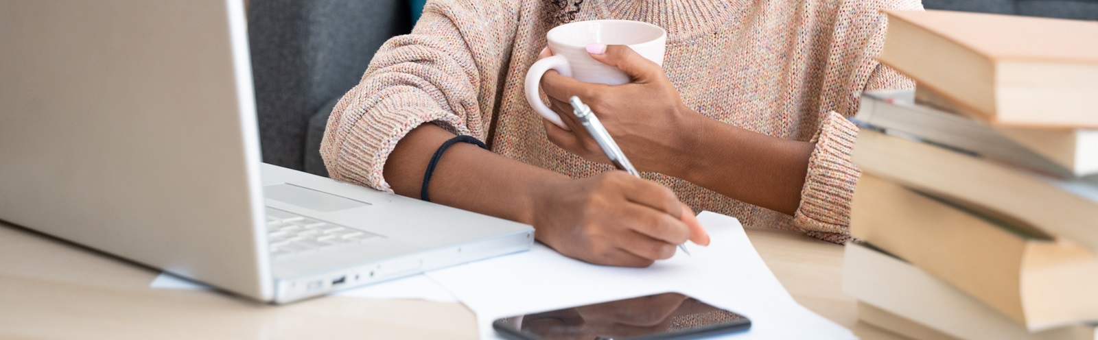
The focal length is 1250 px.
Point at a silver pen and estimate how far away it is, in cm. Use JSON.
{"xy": [605, 140], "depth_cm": 88.0}
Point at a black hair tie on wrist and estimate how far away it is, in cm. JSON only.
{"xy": [440, 156], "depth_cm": 100.9}
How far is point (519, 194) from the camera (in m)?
0.94
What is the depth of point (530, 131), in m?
1.32
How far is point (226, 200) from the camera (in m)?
0.70
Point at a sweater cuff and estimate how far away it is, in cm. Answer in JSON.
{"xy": [380, 142], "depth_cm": 101.0}
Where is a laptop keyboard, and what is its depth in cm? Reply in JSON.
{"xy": [307, 234], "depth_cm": 82.5}
